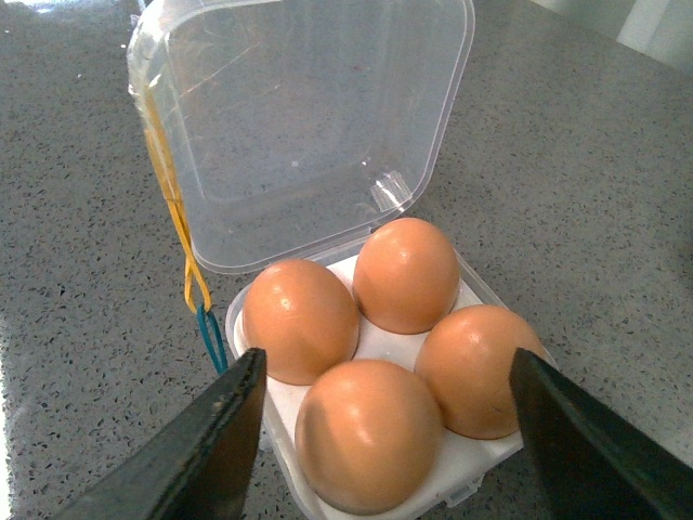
shallower of the spot at (468, 338) and the spot at (55, 185): spot at (468, 338)
line length the spot at (468, 338) to the spot at (240, 466) (centimeters): 7.8
depth reading for the spot at (186, 403) (centimeters): 17.5
more distant of the spot at (332, 391) / the spot at (240, 466): spot at (332, 391)
point-to-point distance the spot at (186, 403)–the spot at (332, 391) (centimeters): 8.5
